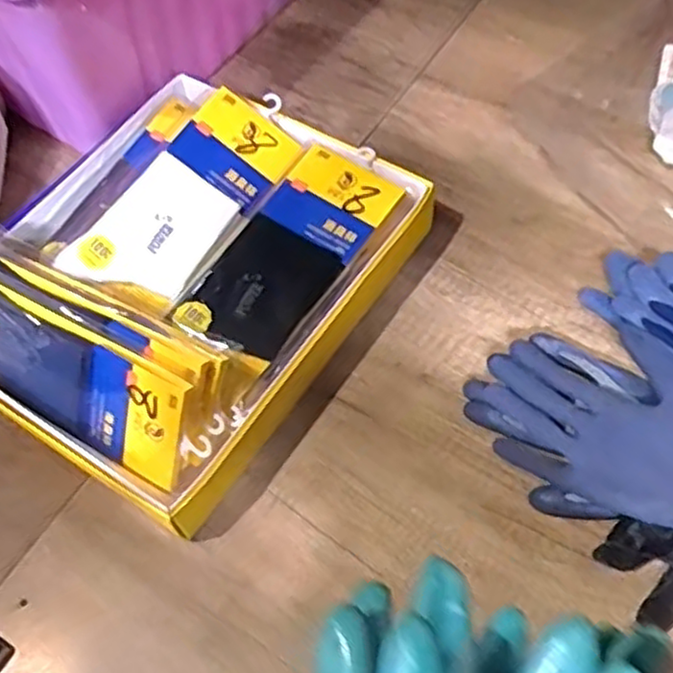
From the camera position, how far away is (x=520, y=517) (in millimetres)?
528

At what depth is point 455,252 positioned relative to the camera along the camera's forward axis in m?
0.652

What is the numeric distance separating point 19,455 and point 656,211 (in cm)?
58.2

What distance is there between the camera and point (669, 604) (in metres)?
0.480

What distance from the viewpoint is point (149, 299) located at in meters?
0.566

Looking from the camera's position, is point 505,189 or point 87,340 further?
point 505,189

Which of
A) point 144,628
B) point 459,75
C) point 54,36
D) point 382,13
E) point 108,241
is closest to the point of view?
point 144,628

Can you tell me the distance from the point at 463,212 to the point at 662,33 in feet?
0.923

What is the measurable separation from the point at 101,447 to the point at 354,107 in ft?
1.418

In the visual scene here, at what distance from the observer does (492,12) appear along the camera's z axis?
79.6 centimetres

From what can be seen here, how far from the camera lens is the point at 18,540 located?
52.1cm

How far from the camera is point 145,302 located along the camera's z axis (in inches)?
22.14

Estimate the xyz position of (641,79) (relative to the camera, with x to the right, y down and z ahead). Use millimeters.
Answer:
(287, -241, 721)

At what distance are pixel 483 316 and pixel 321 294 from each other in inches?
5.67

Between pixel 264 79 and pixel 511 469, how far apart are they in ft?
1.604

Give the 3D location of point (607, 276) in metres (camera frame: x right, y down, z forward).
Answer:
(0.224, -0.049, 0.617)

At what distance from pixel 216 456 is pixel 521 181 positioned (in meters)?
0.383

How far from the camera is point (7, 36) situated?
2.217 ft

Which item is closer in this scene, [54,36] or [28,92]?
[54,36]

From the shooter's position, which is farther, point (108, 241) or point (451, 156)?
point (451, 156)

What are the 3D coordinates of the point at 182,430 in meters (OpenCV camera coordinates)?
(-0.107, 0.066, 0.499)

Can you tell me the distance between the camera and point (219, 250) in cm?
59.7

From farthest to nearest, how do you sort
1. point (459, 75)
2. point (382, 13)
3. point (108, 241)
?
point (382, 13) → point (459, 75) → point (108, 241)
